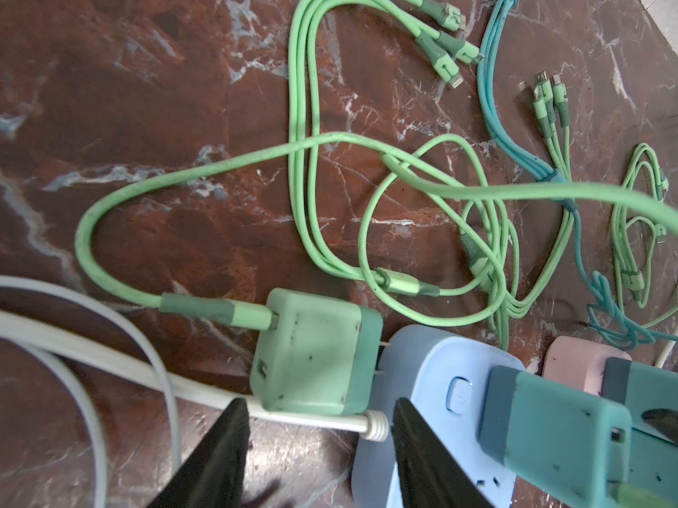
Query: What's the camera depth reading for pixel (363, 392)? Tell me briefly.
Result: I'd say 11.9 cm.
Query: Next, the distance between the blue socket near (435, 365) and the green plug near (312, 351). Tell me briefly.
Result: 6.3 cm or so.
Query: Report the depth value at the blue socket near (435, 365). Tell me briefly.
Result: Depth: 13.5 cm.
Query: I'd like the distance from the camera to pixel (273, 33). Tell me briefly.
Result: I'd estimate 12.3 cm.
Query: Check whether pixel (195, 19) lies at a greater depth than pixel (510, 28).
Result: No
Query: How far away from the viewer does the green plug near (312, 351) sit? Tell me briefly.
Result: 10.7 cm from the camera.
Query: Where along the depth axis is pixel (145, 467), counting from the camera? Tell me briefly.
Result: Roughly 10.0 cm.
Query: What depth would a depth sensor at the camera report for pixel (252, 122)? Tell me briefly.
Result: 11.9 cm, roughly.
